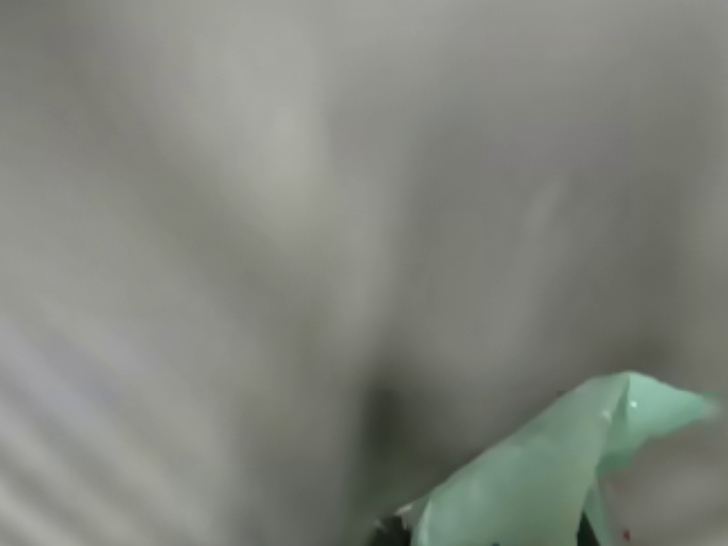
1. How far back from the lens is the point at (49, 39)?
A. 8.2 cm
B. 17.6 cm
C. 12.0 cm
C.
2. How far back from the lens is the point at (297, 197)?
A. 12.5 cm
B. 18.8 cm
A.
3. How far back from the lens is the point at (90, 325)?
A. 7.6 cm
B. 13.8 cm
B.
